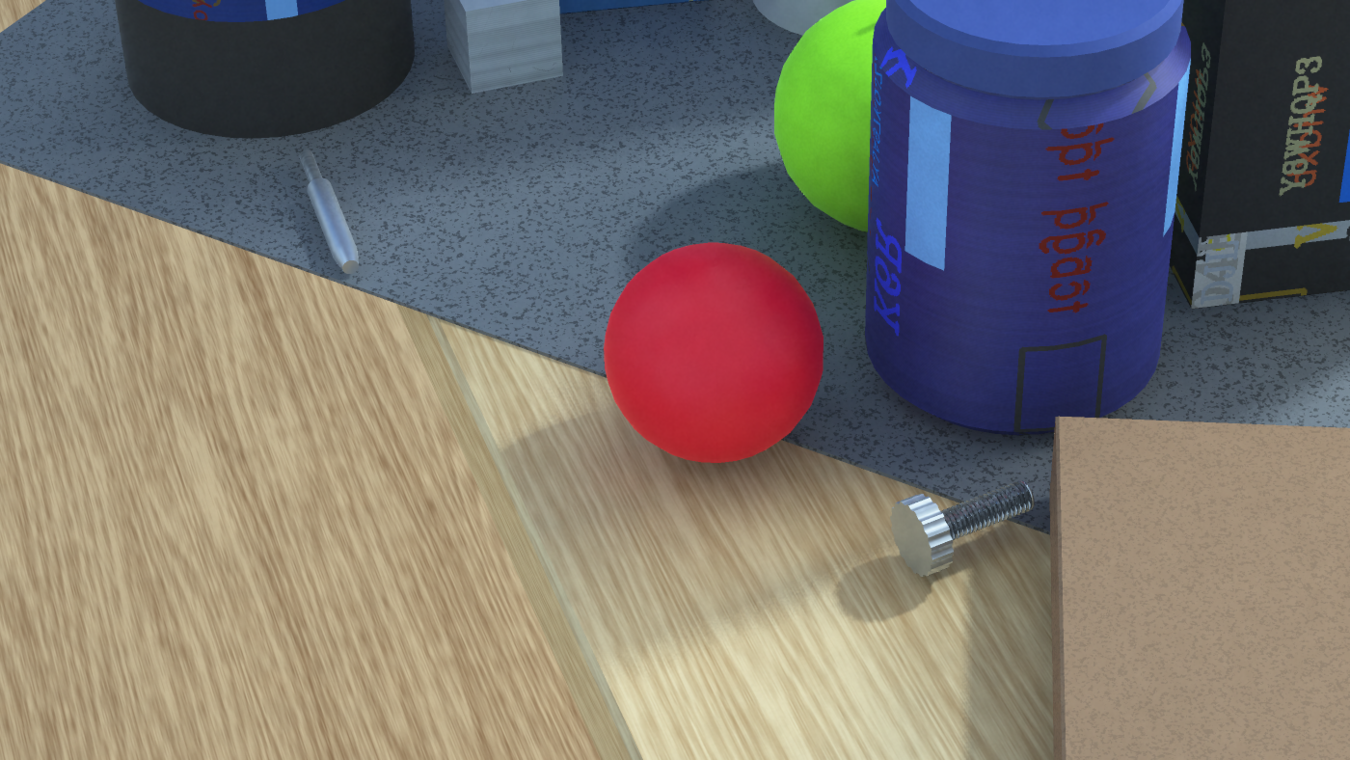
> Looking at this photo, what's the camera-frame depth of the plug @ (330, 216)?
82.7 cm
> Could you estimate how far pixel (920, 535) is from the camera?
70.7 cm
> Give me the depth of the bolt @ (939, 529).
70.5 cm
